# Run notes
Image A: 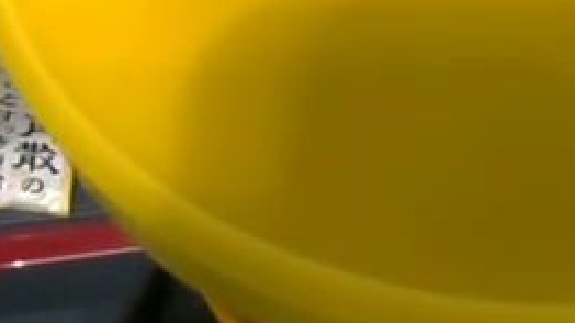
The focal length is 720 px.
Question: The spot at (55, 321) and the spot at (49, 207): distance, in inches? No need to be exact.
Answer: 16 inches

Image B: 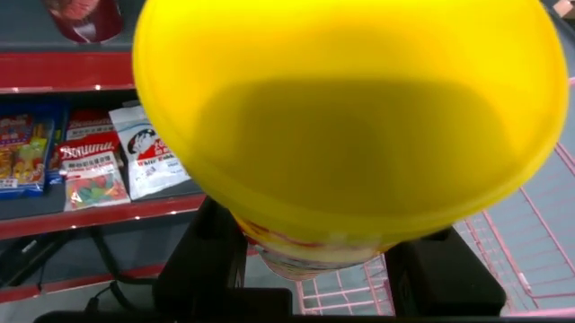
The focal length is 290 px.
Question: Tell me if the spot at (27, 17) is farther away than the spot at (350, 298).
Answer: No

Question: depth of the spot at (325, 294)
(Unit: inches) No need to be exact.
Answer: 42 inches

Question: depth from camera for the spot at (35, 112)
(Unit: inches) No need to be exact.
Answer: 27 inches

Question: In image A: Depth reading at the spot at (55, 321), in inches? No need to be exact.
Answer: 42 inches

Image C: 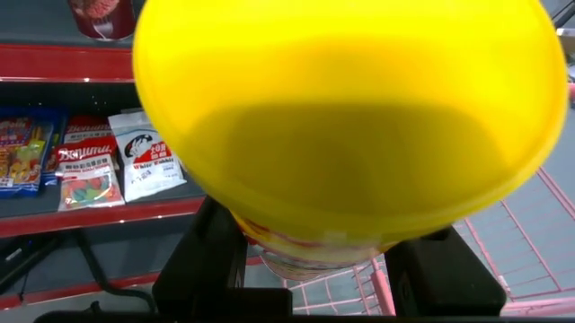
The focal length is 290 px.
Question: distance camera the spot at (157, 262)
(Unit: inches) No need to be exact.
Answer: 39 inches

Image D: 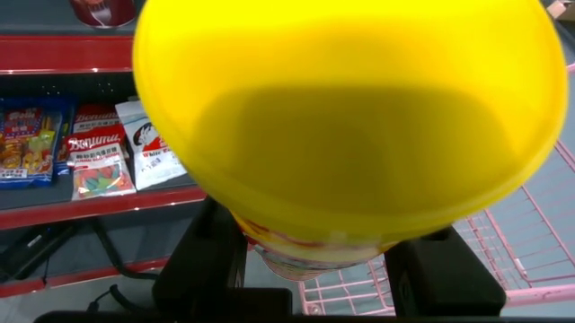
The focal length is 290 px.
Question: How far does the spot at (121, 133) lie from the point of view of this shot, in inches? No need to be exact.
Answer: 27 inches

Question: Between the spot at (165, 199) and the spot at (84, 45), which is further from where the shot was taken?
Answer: The spot at (165, 199)

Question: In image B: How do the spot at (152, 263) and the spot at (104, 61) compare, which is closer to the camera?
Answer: The spot at (104, 61)

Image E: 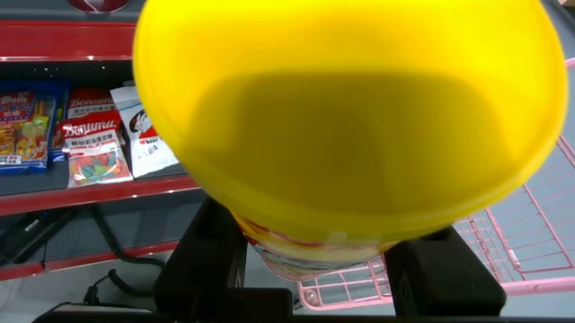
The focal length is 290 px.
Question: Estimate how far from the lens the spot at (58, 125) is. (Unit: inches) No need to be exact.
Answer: 26 inches

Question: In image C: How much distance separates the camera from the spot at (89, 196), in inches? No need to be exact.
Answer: 26 inches

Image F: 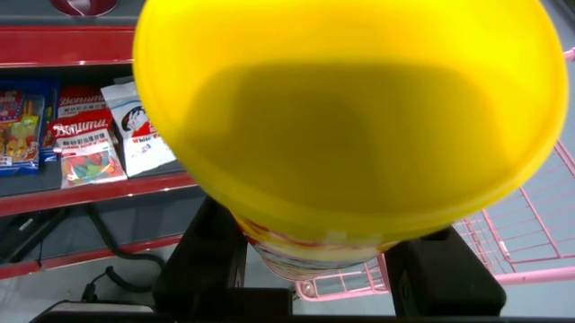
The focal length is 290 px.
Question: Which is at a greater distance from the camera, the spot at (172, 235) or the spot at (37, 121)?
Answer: The spot at (172, 235)

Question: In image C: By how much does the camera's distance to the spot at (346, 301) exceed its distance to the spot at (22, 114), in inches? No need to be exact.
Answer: 16 inches

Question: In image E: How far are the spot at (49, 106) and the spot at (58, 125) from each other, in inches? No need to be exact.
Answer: 2 inches

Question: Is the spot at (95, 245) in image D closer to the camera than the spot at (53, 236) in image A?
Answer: No

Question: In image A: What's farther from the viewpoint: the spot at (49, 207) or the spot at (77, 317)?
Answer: The spot at (77, 317)

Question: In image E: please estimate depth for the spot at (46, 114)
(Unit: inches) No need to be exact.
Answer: 26 inches

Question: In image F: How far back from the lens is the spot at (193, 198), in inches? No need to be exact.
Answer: 42 inches

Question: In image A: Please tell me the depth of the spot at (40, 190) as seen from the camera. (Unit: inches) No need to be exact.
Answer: 29 inches

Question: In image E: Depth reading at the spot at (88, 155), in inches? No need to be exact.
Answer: 26 inches

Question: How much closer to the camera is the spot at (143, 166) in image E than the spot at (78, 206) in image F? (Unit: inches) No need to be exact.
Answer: 12 inches

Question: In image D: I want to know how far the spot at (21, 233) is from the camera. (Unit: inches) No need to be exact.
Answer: 36 inches

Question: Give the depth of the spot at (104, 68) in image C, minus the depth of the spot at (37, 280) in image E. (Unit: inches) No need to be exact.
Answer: -23 inches

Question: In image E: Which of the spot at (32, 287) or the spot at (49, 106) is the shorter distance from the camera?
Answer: The spot at (49, 106)

